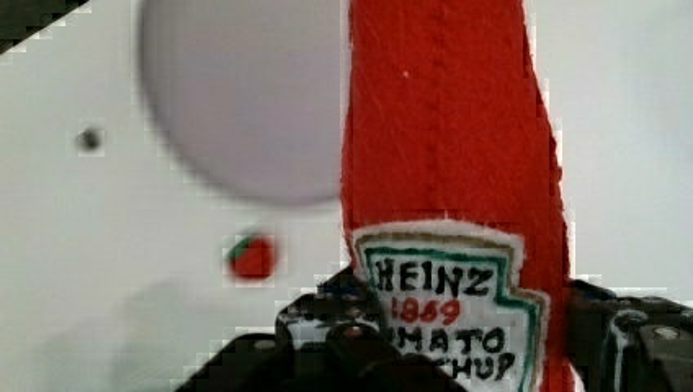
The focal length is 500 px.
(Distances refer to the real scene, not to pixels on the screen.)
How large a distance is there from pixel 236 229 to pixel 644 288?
1.142 ft

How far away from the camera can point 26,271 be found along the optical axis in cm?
43.5

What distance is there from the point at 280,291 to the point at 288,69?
0.635ft

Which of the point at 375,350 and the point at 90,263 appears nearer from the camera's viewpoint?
the point at 375,350

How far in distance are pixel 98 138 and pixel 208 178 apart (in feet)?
0.334

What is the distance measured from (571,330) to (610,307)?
0.017 meters

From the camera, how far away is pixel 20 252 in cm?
43.7

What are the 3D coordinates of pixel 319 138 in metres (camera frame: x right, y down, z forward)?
(-0.030, -0.045, 0.444)

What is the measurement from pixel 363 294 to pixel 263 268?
1.038ft

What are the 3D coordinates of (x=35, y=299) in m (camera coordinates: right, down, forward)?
(-0.273, 0.095, 0.433)

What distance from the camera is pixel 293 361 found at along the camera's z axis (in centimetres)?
10.5

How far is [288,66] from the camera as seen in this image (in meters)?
0.444

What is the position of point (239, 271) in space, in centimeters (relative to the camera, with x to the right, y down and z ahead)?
(-9.8, 7.1, 43.4)

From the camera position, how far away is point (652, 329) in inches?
4.53

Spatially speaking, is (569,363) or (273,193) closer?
(569,363)

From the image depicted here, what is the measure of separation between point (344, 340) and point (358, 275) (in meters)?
0.032

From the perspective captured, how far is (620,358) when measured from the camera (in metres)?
0.116

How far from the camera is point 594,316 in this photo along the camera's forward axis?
0.128 m

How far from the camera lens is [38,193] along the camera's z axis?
1.442 ft

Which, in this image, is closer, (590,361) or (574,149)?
(590,361)

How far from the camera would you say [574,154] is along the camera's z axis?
440mm
